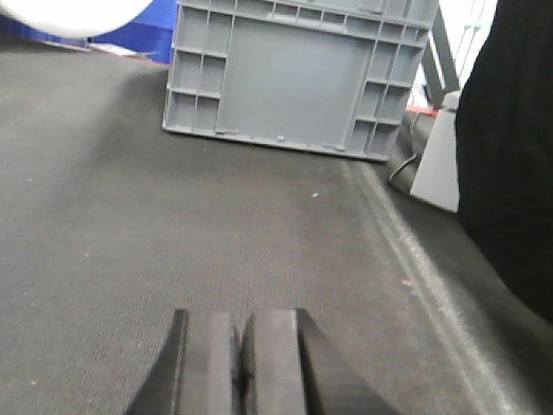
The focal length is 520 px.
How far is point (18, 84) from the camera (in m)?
1.019
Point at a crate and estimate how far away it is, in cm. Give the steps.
Pixel: (304, 55)
Opposite edges: (173, 33), (418, 64)
Apparent span = sqrt((418 - 173)^2 + (64 - 33)^2) = 247 px
Real span: about 40.6 cm
Distance = focal length * real span / apparent span = 520 * 40.6 / 247 = 85.5 cm
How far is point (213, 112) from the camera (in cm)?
88.9
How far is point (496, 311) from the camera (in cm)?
52.6
